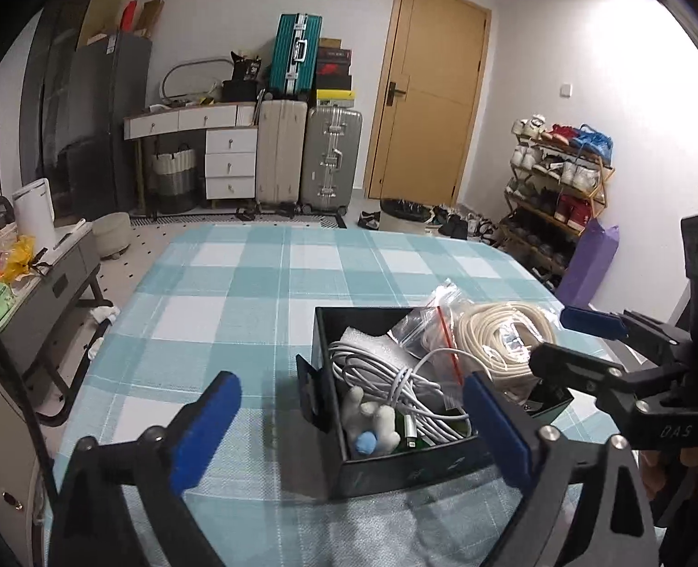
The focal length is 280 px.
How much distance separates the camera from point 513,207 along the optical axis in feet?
5.570

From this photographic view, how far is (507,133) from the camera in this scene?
70.60 inches

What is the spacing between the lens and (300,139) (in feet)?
5.234

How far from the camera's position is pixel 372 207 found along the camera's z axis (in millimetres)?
2184

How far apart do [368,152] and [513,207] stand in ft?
4.018

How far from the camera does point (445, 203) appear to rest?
2544 millimetres

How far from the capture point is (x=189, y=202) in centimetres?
169.7

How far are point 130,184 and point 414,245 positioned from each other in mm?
2107

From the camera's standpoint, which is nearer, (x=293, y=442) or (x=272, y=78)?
(x=293, y=442)

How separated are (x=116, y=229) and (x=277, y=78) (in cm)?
126.6

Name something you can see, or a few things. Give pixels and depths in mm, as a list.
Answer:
- teal checked table (271, 282): 352 mm
- shoe rack (557, 171): 1141 mm
- small white plush toy (371, 421): 167 mm
- door (428, 103): 1974 mm
- black box (391, 471): 124 mm

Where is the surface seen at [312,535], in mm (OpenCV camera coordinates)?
(-24, 155, 121)

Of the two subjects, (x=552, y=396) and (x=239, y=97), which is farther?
(x=239, y=97)

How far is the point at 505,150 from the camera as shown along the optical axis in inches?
73.03

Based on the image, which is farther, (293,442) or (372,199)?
(372,199)

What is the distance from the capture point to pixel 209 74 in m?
1.453

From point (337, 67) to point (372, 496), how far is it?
6.810ft

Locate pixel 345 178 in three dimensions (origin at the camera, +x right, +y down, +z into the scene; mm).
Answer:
(-23, -692, 1786)
